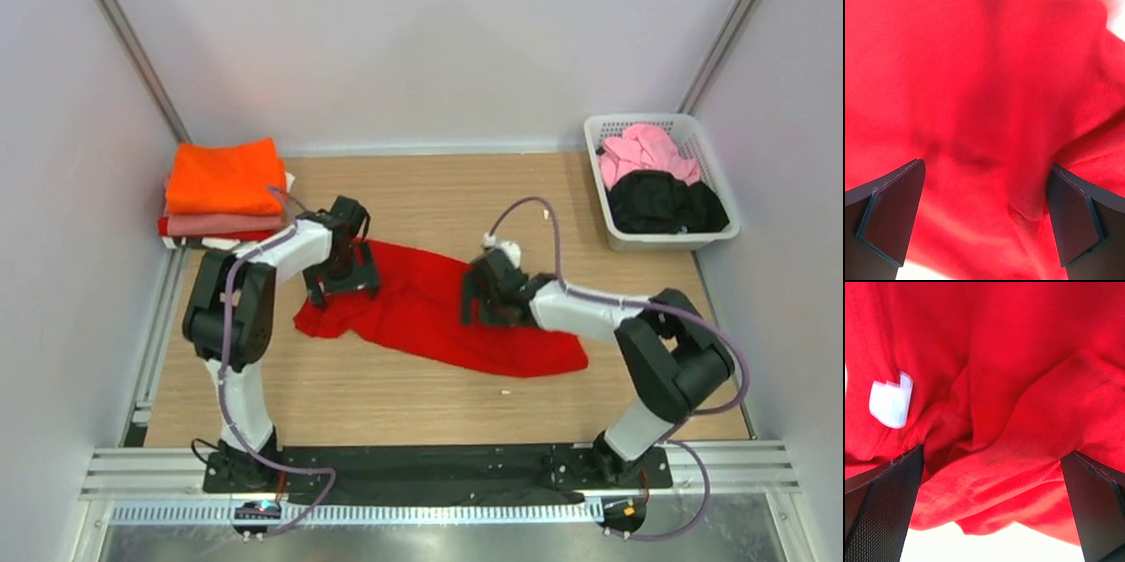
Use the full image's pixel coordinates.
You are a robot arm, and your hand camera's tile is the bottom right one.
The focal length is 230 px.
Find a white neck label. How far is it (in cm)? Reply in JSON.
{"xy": [890, 401], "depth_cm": 12.1}
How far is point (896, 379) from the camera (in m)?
0.118
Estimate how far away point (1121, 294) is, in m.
0.098
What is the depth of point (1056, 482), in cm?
14.8
